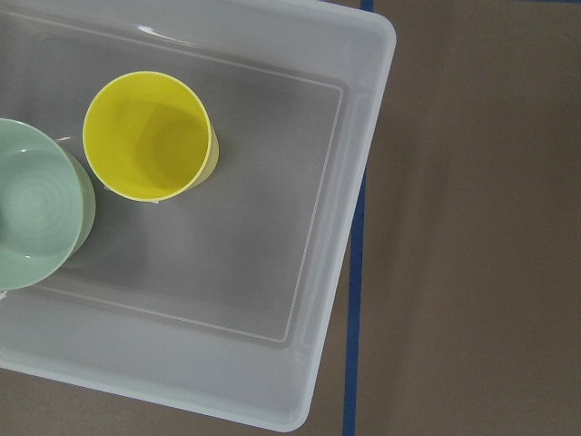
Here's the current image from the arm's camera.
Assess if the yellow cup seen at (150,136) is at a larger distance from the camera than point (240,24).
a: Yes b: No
a
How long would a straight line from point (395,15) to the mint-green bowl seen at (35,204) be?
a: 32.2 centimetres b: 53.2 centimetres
a
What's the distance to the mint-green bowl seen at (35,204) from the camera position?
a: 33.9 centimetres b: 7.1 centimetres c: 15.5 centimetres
a
